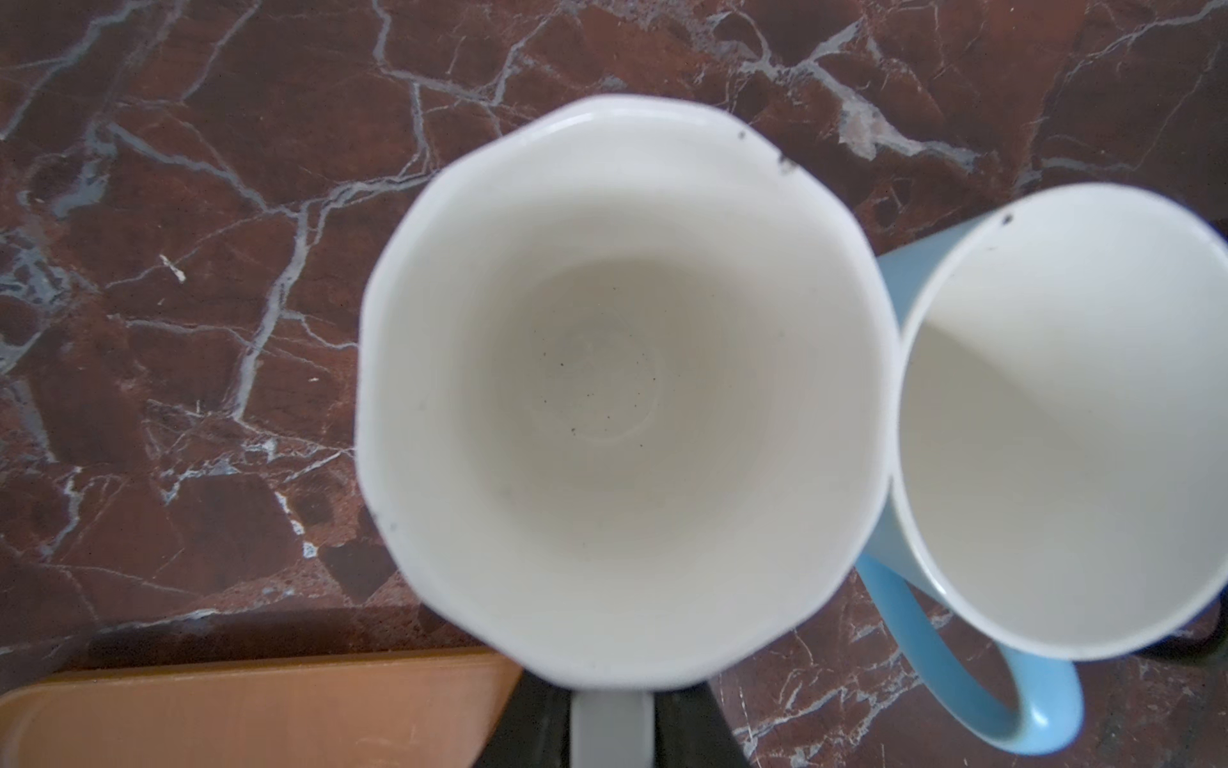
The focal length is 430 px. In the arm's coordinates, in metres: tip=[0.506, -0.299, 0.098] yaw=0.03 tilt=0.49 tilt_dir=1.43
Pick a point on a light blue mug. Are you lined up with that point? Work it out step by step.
Light blue mug: at (1055, 523)
Spot straight below the gripper: (608, 631)
Gap right in the picture ≈ 0.107 m
Gap up in the picture ≈ 0.019 m
Picture right, in the arm's axes = (cos(yaw), sin(yaw)) = (cos(0.03), sin(0.03)) = (1.000, 0.030)
Picture up, in the arm's axes = (-sin(yaw), cos(yaw)) = (-0.030, 1.000)
Move = gap right · picture right + gap up · picture up = 0.107 · (1.000, 0.030) + 0.019 · (-0.030, 1.000) = (0.106, 0.022) m
Target = tip + move = (0.506, -0.299) + (0.106, 0.022) = (0.612, -0.277) m
Distance to move = √(0.106² + 0.022²) = 0.108 m
Lined up (within 0.02 m)? 0.108 ≥ 0.02, so no
